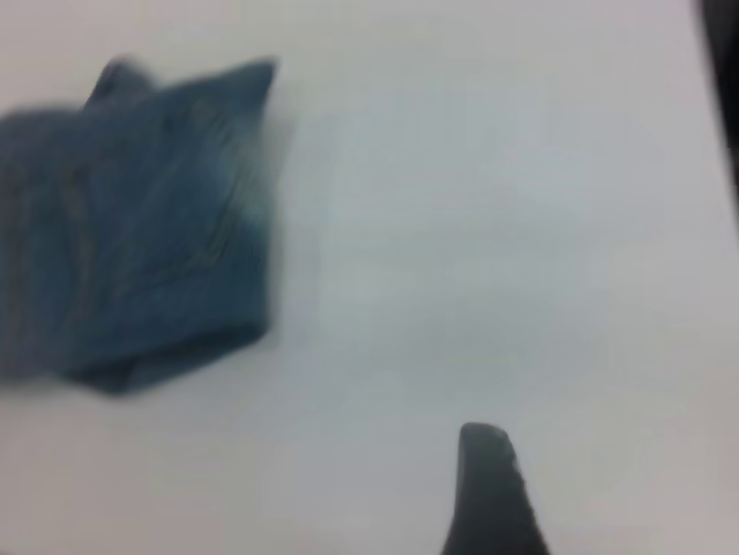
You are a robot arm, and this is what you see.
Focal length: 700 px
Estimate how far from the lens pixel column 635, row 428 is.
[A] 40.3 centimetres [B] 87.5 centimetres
[A] 40.3 centimetres
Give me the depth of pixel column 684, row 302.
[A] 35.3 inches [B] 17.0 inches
[B] 17.0 inches
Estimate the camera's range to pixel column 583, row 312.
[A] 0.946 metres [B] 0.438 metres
[B] 0.438 metres
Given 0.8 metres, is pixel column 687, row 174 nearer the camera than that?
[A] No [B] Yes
[B] Yes
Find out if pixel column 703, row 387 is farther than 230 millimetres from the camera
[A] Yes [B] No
[A] Yes
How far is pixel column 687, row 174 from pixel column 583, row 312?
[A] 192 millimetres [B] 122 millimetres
[B] 122 millimetres
